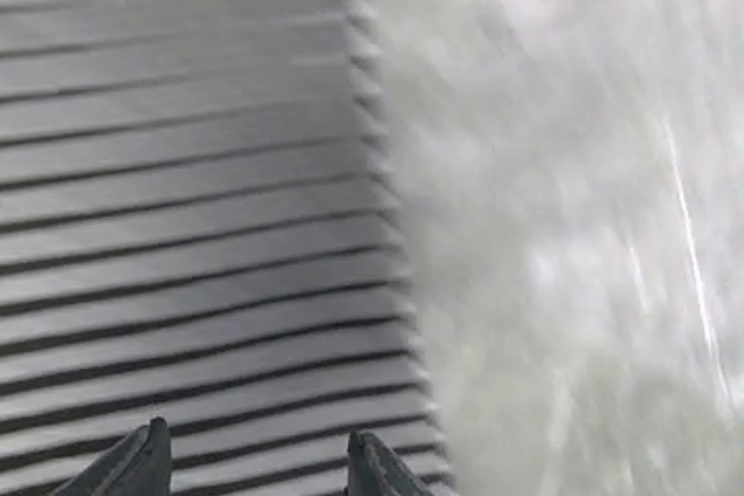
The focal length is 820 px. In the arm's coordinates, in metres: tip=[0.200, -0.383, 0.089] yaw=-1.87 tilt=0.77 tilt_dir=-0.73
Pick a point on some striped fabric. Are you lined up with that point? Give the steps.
Striped fabric: pixel (3, 167)
Where the gripper would land, going straight down: (163, 363)
Offset right in the picture ≈ -0.039 m
Offset up in the picture ≈ 0.051 m
Picture right, in the arm's axes = (cos(yaw), sin(yaw)) = (cos(-1.87), sin(-1.87)) = (-0.295, -0.956)
Picture up, in the arm's axes = (-sin(yaw), cos(yaw)) = (0.956, -0.295)
Move = offset right · picture right + offset up · picture up = -0.039 · (-0.295, -0.956) + 0.051 · (0.956, -0.295) = (0.060, 0.022) m
Target = tip + move = (0.200, -0.383) + (0.060, 0.022) = (0.260, -0.361) m
Length of the move = √(0.060² + 0.022²) = 0.064 m
Lined up (within 0.02 m)? 0.064 ≥ 0.02, so no
